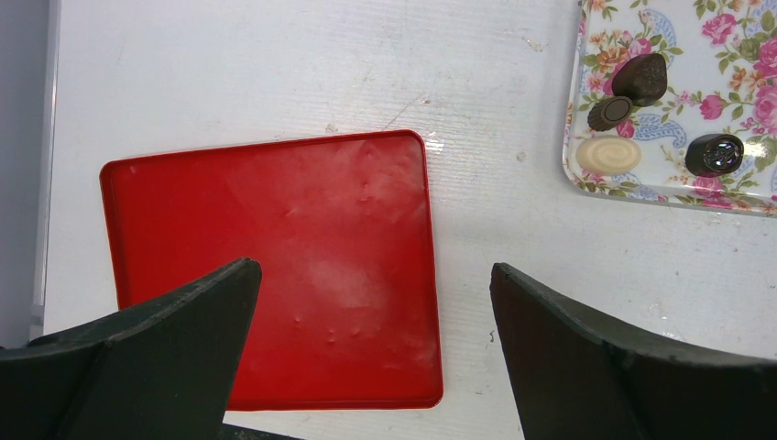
Which half, bottom or top, does the flower-patterned tray at (713, 36) occupy after the frame is given a three-quarter turn anticlockwise? Answer: bottom
A puck slides from the flower-patterned tray at (713, 36) horizontally toward the left border of the image. Will it go over the image's central vertical line? Answer: yes
